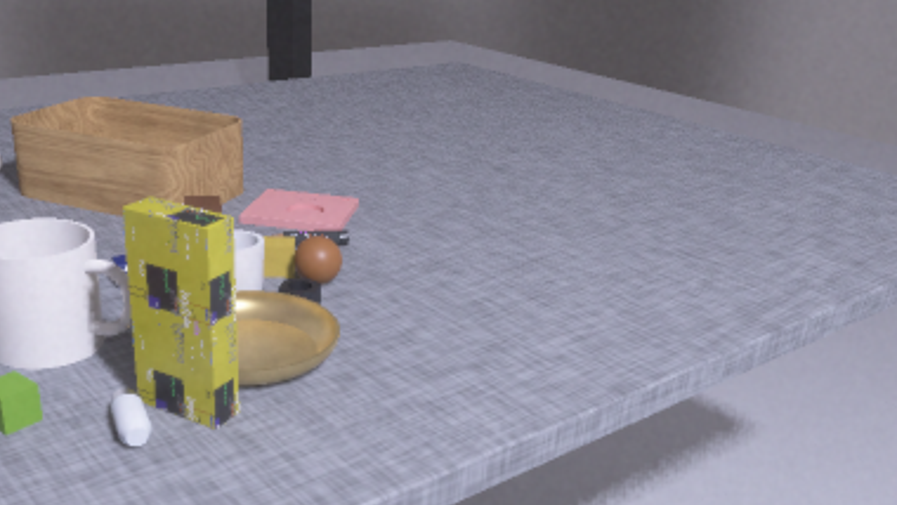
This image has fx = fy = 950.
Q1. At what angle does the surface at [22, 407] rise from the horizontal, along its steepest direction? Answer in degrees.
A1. 89°

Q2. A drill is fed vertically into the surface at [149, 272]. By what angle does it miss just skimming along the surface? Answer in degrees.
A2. 0°

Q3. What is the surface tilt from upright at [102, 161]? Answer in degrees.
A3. 0°

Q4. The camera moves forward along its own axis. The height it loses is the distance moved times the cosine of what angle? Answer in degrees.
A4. 69°

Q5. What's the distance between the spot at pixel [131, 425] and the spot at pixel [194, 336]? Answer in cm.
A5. 6.8 centimeters

